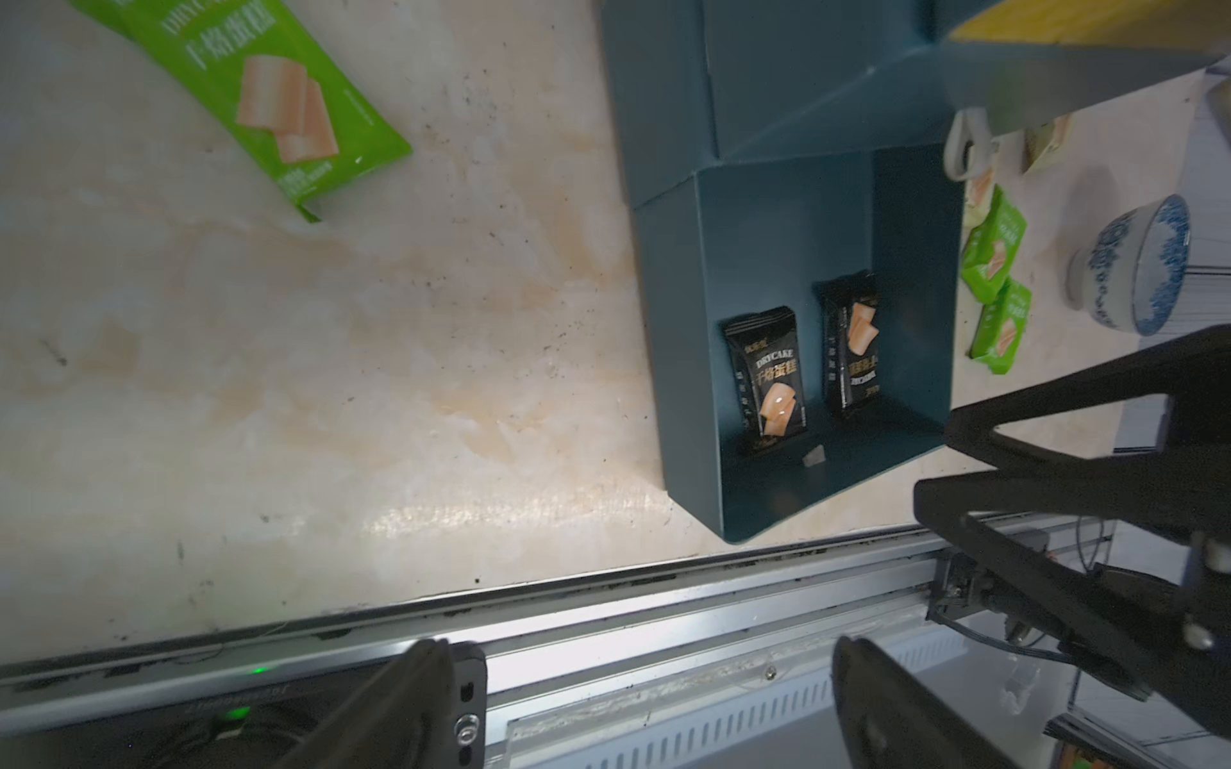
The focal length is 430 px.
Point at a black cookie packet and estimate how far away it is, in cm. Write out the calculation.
Position in the image: (763, 338)
Opposite edges: (756, 313), (780, 440)
Apparent size = √((780 - 756)² + (440 - 313)²) = 129 px
True size ≈ 7.7 cm
Distance = focal length · true size / apparent size = 430 · 7.7 / 129 = 25.7 cm
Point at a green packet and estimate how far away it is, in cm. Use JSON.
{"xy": [994, 241], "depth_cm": 34.2}
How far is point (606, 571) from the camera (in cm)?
25.7
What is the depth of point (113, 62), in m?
0.143
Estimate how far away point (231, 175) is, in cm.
15.9
